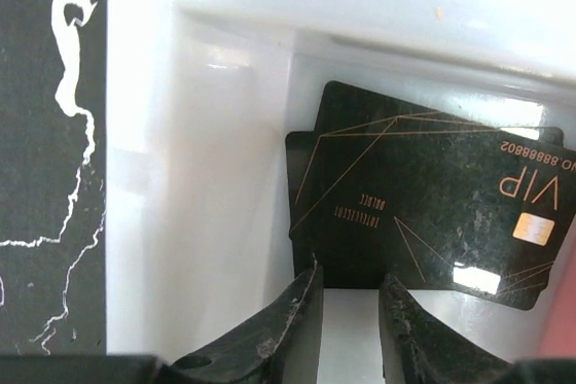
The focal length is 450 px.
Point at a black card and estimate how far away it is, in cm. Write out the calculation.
Location: (437, 199)
Edge pixels: (289, 172), (558, 250)
Apparent span = √((558 - 289)² + (250 - 172)²) = 280 px
Physical span ≈ 9.0 cm
Depth = focal length · physical span / apparent span = 450 · 9.0 / 280 = 14.5 cm
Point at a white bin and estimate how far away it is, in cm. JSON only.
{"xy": [188, 120], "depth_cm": 14.4}
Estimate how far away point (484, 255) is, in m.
0.15
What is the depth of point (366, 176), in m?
0.14
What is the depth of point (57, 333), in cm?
17.4
